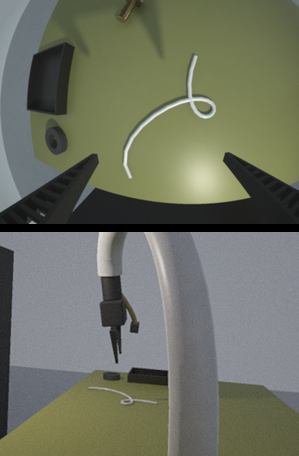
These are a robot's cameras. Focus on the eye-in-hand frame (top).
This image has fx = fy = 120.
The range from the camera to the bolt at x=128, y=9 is 159 mm.
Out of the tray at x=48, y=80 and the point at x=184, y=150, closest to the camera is the point at x=184, y=150.
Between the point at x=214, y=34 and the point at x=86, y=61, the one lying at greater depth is the point at x=86, y=61.
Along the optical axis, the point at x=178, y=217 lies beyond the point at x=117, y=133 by 254 mm.
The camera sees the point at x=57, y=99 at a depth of 180 mm.
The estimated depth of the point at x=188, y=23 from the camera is 168 mm.
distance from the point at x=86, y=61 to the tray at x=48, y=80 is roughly 118 mm
